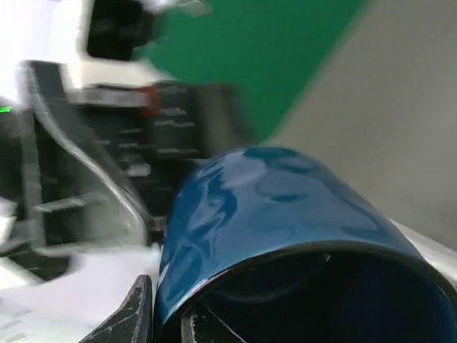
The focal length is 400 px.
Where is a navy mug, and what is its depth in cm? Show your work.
Pixel: (273, 246)
Opposite edges: (156, 295), (415, 248)
Span in the image = sqrt((415 - 156)**2 + (295 - 248)**2) = 263 px
True span ~ 7.0 cm
Depth = focal length * true span / span in the image = 400 * 7.0 / 263 = 10.6 cm
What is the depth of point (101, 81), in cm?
25.4
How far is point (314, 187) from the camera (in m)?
0.12
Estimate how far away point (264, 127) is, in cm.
74.2
